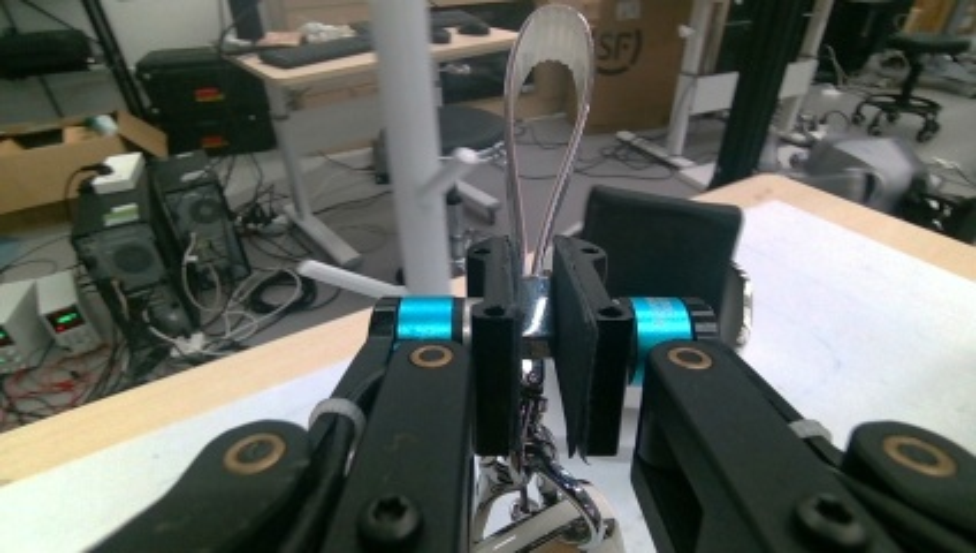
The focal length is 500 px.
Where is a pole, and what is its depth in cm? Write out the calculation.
Position in the image: (413, 139)
Endpoints: (388, 149), (438, 144)
Size in pixels = sqrt((438 - 388)^2 + (149 - 144)^2) = 50 px
Physical size ≈ 2.0 cm
Distance from the camera = focal length * physical size / size in pixels = 500 * 2.0 / 50 = 20.0 cm
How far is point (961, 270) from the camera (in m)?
0.487
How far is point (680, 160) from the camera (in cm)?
243.3
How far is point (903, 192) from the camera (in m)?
1.777
